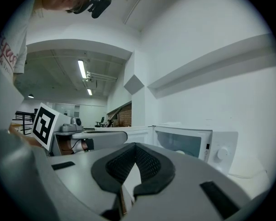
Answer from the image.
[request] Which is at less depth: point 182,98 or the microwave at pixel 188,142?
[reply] The microwave at pixel 188,142
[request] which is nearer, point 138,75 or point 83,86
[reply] Point 138,75
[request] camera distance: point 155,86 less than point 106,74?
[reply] Yes
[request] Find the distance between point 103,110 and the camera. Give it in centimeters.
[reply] 538.1 centimetres
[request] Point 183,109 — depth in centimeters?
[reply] 59.9 centimetres
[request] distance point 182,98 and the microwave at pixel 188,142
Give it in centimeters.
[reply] 41.2 centimetres
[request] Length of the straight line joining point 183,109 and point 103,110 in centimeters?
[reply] 584.4 centimetres
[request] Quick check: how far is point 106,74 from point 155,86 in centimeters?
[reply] 319.4 centimetres
